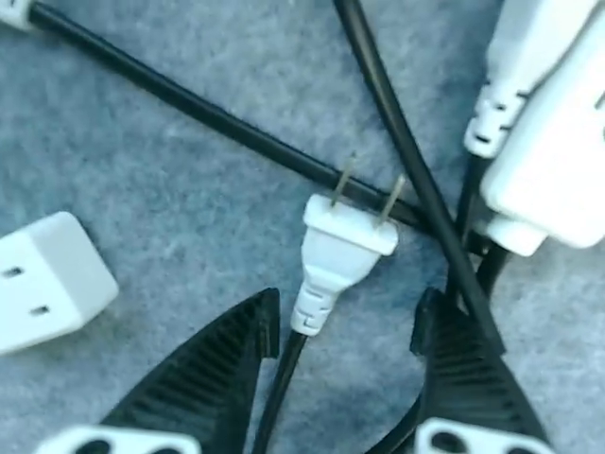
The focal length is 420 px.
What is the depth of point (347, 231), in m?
0.10
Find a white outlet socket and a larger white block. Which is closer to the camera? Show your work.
White outlet socket: pixel (47, 278), depth ≈ 10.8 cm
Larger white block: pixel (548, 142), depth ≈ 8.2 cm
Depths: 8.2 < 10.8
Closer to the camera: larger white block
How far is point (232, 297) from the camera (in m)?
0.13
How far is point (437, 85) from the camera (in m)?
0.10
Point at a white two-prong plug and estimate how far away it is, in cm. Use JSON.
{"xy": [345, 241], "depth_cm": 10.2}
